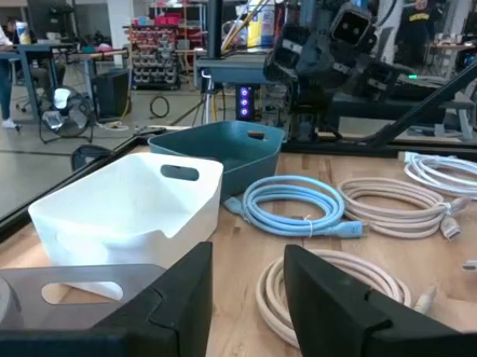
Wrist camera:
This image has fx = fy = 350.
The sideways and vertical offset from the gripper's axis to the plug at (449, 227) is 21.9 cm to the right and 8.9 cm down.
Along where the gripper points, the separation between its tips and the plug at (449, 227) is 21.6 cm.
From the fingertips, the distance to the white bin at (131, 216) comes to 31.4 cm.
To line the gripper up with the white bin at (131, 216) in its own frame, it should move 11.0 cm to the left and 10.3 cm down.
